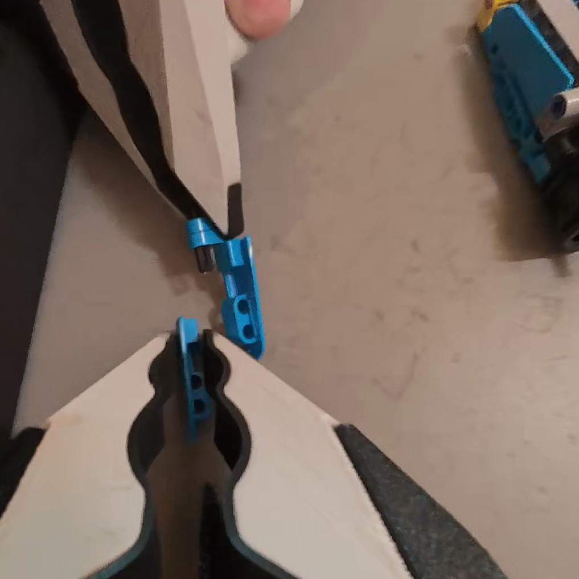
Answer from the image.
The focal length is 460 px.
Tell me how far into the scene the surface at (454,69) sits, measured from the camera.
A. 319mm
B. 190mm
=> B.
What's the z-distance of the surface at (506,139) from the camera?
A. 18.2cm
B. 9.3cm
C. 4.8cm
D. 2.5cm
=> A.
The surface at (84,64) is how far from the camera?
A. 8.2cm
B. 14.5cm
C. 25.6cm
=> B.
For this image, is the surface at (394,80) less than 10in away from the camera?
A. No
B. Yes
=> B.
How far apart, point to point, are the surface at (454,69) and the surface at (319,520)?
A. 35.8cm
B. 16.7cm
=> B.
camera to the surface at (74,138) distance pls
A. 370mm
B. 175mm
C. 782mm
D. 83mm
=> B.
